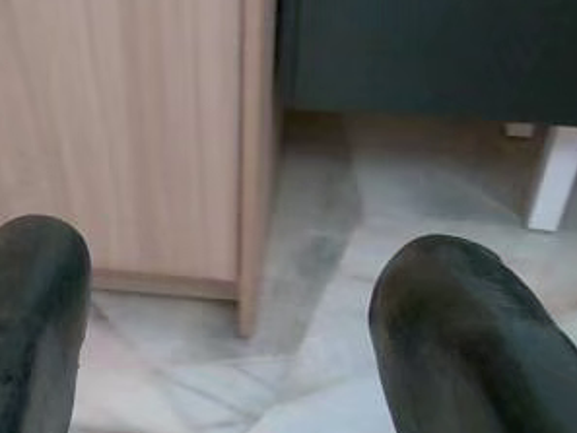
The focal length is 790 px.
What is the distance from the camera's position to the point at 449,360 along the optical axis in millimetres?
85

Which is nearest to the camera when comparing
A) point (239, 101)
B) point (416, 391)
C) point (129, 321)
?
point (416, 391)

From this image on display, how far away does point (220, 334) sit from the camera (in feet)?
3.061

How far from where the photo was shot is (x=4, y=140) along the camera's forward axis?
2.568 ft

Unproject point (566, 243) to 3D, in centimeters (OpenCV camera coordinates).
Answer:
(36.5, 3.7, 110.7)

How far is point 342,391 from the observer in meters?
0.879

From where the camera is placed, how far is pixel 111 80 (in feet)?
2.406

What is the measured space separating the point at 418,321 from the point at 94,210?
2.522 ft

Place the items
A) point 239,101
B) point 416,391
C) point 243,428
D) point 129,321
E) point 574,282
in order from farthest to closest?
point 574,282, point 129,321, point 243,428, point 239,101, point 416,391

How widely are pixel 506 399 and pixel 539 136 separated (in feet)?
4.274

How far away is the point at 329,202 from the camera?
115.9cm

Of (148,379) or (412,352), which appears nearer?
(412,352)

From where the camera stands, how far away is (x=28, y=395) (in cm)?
6.5

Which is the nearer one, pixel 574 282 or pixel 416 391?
pixel 416 391

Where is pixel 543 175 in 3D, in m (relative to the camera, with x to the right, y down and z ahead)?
(0.324, -0.052, 1.073)

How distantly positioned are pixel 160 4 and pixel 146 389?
1.373 ft

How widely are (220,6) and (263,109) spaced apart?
134 millimetres

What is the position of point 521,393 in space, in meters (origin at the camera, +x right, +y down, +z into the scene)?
(0.020, 0.016, 0.073)

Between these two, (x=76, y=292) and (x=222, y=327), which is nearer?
(x=76, y=292)

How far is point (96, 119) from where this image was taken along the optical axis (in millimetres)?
760

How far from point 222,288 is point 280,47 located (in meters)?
0.278

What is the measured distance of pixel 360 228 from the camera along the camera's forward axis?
43.82 inches

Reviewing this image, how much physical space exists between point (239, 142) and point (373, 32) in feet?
0.699
